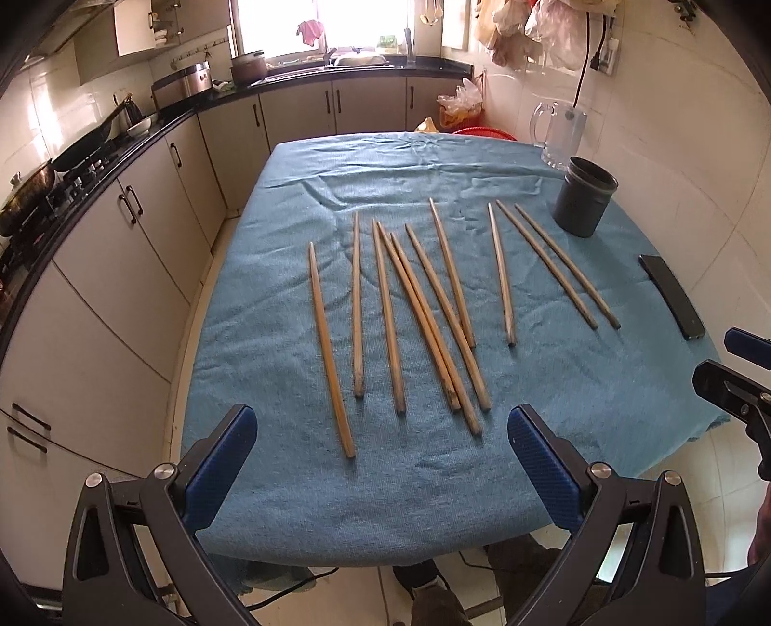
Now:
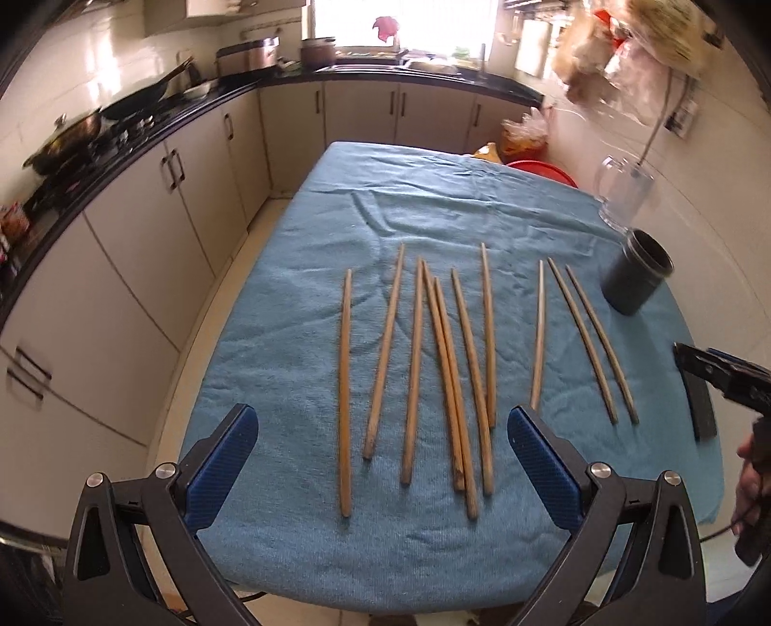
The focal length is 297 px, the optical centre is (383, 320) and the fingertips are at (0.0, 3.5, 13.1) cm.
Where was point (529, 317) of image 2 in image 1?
[487, 251]
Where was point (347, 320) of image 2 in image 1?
[317, 282]
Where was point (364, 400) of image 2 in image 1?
[345, 346]
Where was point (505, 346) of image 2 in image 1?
[469, 278]
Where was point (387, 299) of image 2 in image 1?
[350, 259]
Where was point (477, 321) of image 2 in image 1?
[438, 262]
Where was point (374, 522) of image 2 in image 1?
[380, 458]
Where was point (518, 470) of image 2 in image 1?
[509, 383]
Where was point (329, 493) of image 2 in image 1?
[330, 439]
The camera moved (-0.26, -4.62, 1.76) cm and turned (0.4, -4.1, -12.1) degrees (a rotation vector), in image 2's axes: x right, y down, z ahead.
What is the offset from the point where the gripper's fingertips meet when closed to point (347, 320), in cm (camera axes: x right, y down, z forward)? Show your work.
Match in image 1: (317, 282)
Lens distortion: small
Without the rotation = (317, 282) rotated by (-0.4, 4.1, 12.1) degrees = (348, 274)
Disparity in y = 274 − 320 = -46 px
Pixels from centre = 274 − 320 = -46 px
Depth = (focal length × move down − pixels from centre × move ahead) / disparity = (297 × (-4.62) − (-46) × 1.76) / (-46) = (-1372.14 − (-80.96)) / (-46) = -1291.18 / (-46) = 28.1 cm
Right of the camera = (x − centre x) × depth / focal length = (347 − 383) × 28.1 / 297 = -3.4 cm
Down from the camera = (y − centre y) × depth / focal length = (320 − 320) × 28.1 / 297 = 0.0 cm
Offset = (right, down, depth) − fingertips = (-3.4, 0.0, 28.1) − (0.0, 3.5, 13.1) = (-3.4, -3.5, 15.0) cm
Would closing now pinch that exact spot? no
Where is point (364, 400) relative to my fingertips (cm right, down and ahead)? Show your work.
Match in image 1: (345, 346)
Lens distortion: small
Without the rotation = (345, 346) rotated by (-0.4, 4.1, 12.1) degrees = (361, 342)
Disparity in y = 342 − 400 = -58 px
Pixels from centre = 342 − 320 = 22 px
Depth = (focal length × move down − pixels from centre × move ahead) / disparity = (297 × (-4.62) − 22 × 1.76) / (-58) = (-1372.14 − 38.72) / (-58) = -1410.86 / (-58) = 24.3 cm
Right of the camera ≈ -1.6 cm
Down from the camera ≈ 6.7 cm
Offset = (right, down, depth) − fingertips = (-1.6, 6.7, 24.3) − (0.0, 3.5, 13.1) = (-1.6, 3.2, 11.2) cm
Would closing now pinch that exact spot? no
